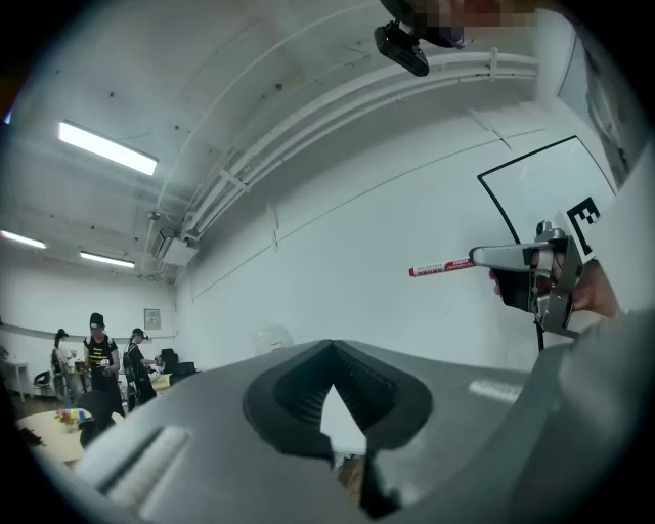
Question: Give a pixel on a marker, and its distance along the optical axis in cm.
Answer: <443, 269>, 17 cm

